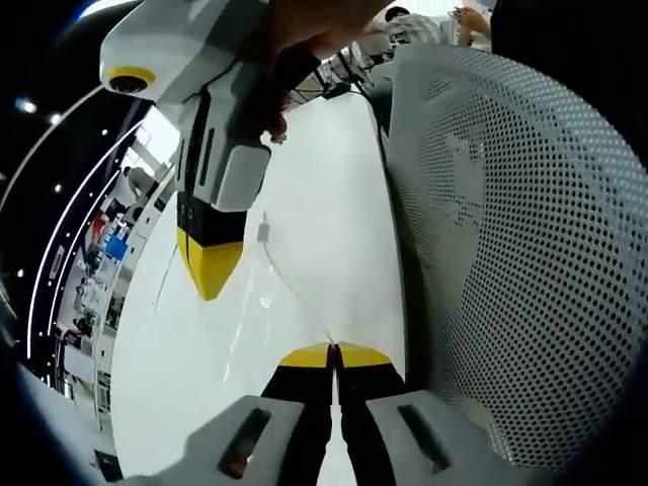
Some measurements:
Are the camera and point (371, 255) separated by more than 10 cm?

yes

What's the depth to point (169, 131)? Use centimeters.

338.6 cm

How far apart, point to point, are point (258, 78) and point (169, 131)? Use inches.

219.2 in

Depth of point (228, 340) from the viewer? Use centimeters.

23.7 cm

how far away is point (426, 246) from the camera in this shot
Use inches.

7.0 in

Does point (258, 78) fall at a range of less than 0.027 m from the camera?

no

